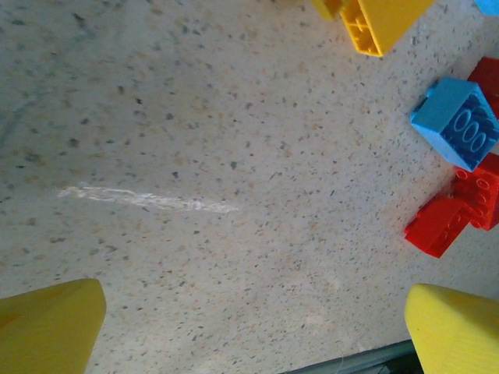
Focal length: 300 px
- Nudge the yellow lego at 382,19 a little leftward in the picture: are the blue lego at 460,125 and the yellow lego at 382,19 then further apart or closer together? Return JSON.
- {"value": "further apart"}
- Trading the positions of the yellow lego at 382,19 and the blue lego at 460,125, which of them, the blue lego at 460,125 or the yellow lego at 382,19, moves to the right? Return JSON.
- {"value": "the yellow lego"}
